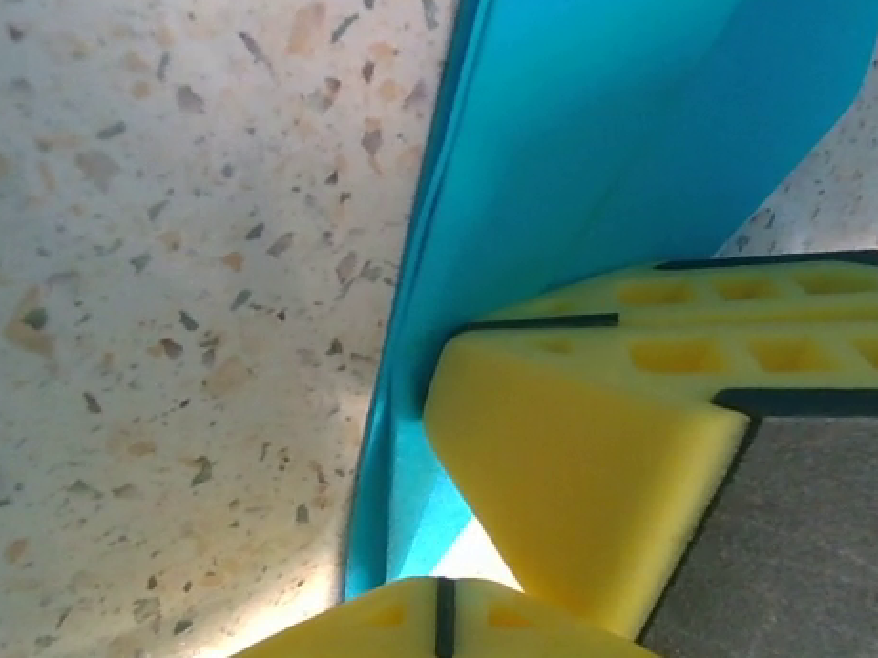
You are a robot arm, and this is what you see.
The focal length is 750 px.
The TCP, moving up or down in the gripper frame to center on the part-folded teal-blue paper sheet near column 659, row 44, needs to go 6.4 cm up.
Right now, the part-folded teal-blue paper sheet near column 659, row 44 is 7.9 cm from the gripper tips.
